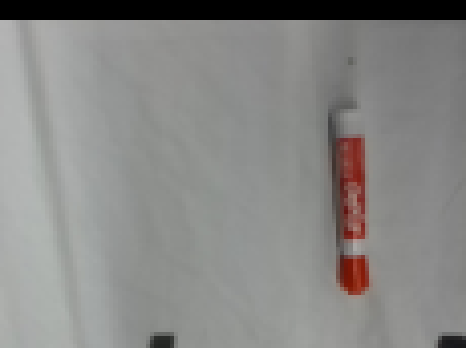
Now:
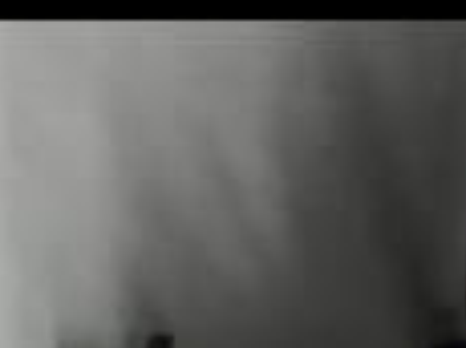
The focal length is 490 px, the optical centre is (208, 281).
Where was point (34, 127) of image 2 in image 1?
[216, 132]
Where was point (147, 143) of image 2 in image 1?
[266, 134]
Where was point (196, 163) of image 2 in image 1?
[287, 141]
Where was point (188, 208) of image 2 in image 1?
[285, 161]
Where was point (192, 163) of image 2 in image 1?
[285, 141]
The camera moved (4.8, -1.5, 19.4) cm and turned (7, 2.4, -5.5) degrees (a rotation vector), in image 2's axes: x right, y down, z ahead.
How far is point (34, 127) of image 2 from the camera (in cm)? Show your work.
Same point in image 1: (216, 132)
Lens distortion: small
Without the rotation = (216, 132) rotated by (-7, -2.4, 5.5) degrees = (207, 196)
Parallax in x = 207 - 34 = 173 px
Pixels from centre = 207 - 208 = -1 px
Depth = (focal length * move right - pixels from centre * move ahead) / parallax = (490 * 4.8 - (-1) * 19.4) / 173 = (2352 - (-19.4)) / 173 = 2371.4 / 173 = 13.7 cm
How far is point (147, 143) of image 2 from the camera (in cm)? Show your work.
Same point in image 1: (266, 134)
Lens distortion: small
Without the rotation = (266, 134) rotated by (-7, -2.4, 5.5) degrees = (255, 203)
Parallax in x = 255 - 147 = 108 px
Pixels from centre = 255 - 208 = 47 px
Depth = (focal length * move right - pixels from centre * move ahead) / parallax = (490 * 4.8 - 47 * 19.4) / 108 = (2352 - 911.8) / 108 = 1440.2 / 108 = 13.3 cm
